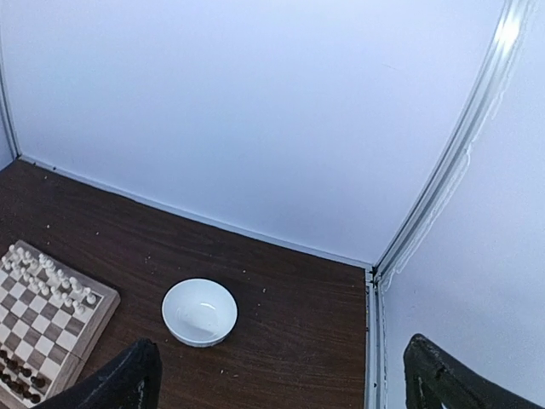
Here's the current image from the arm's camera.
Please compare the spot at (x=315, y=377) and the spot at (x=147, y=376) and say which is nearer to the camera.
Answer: the spot at (x=147, y=376)
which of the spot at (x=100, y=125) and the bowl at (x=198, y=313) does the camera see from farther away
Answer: the spot at (x=100, y=125)
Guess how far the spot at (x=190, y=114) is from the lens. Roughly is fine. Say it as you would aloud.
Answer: five hundred forty-three millimetres
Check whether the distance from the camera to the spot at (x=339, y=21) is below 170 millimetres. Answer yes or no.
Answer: no
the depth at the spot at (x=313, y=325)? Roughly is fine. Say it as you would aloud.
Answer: five hundred eleven millimetres
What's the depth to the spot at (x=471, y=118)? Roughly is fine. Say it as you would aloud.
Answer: four hundred twenty-eight millimetres
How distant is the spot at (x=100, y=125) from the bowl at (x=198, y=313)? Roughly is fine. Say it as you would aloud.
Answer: four hundred eighty-nine millimetres
